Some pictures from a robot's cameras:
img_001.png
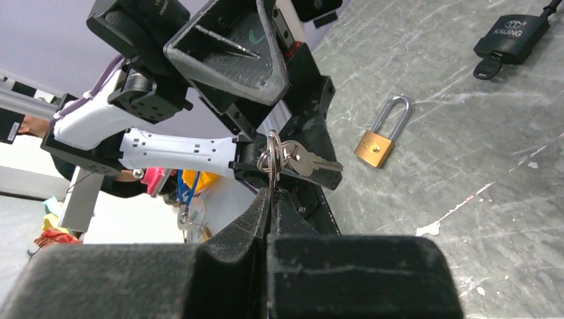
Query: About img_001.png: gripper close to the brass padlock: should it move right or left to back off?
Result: Left
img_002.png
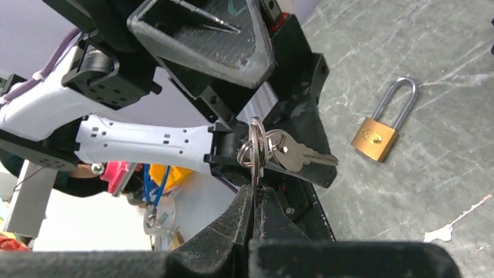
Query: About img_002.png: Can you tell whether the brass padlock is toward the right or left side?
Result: Right
